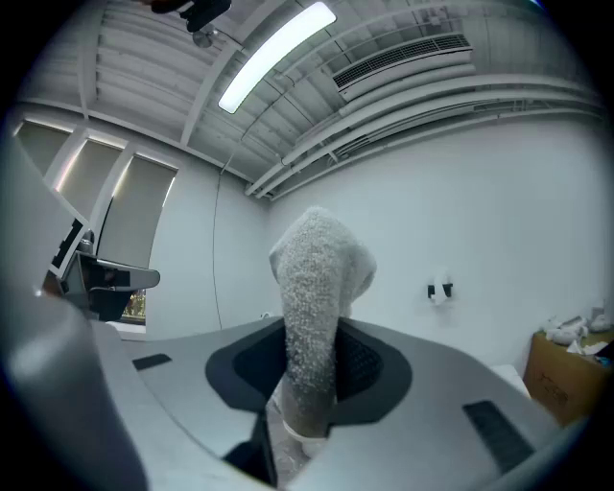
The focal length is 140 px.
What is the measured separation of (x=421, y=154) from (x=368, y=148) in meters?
0.580

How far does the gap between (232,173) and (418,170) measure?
2.539 m

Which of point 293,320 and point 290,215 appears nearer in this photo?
point 293,320

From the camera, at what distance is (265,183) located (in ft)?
7.267

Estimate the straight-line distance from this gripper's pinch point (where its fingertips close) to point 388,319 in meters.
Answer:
1.247

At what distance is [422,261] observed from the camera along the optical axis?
37.70 inches

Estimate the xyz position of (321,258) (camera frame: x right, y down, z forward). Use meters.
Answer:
(0.008, 0.008, 0.094)

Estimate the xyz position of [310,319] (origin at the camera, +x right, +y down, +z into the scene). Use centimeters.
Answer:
(0.0, 4.5, 8.3)

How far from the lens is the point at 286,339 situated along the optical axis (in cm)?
8.6

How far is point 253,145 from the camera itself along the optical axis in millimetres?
1696

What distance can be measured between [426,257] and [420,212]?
38.0cm

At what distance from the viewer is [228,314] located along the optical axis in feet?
5.618

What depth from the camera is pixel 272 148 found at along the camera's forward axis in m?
1.770

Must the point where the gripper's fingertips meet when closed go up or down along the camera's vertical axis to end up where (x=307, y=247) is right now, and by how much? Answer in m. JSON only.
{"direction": "up", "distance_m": 0.052}

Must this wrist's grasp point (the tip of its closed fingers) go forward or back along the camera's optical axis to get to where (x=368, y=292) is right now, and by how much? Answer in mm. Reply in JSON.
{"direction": "forward", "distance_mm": 1072}

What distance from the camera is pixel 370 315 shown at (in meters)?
1.120

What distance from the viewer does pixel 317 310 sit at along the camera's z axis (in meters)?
0.085

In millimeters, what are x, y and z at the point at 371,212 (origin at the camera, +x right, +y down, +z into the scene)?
(596, -322, 1312)

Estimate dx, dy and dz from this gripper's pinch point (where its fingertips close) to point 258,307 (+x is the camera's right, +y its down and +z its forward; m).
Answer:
(-0.774, 0.887, 1.945)

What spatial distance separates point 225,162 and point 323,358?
7.973 ft

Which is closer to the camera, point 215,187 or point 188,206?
point 188,206

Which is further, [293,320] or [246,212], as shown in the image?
[246,212]

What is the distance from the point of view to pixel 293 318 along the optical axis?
0.086m

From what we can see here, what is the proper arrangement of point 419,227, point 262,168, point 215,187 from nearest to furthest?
point 419,227 < point 215,187 < point 262,168

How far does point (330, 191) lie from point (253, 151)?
1263 mm

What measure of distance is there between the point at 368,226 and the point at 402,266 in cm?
46.8

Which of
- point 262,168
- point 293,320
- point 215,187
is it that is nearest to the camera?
point 293,320
